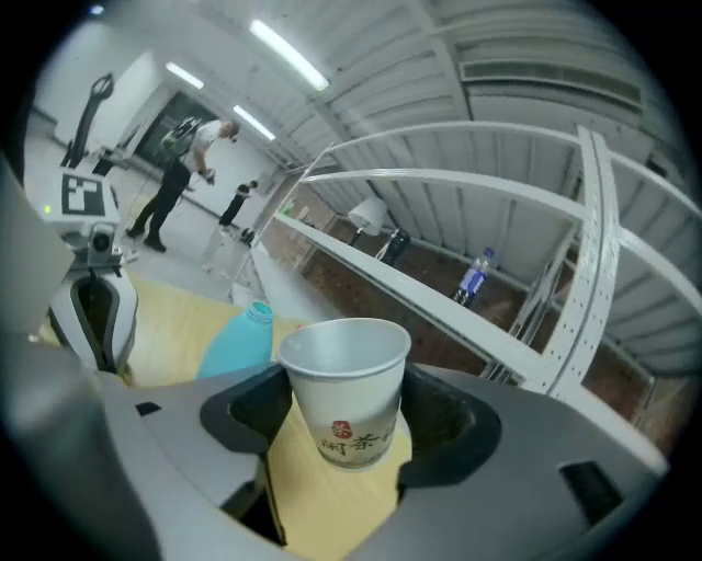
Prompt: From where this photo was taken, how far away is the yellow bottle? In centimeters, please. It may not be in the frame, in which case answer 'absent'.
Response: absent

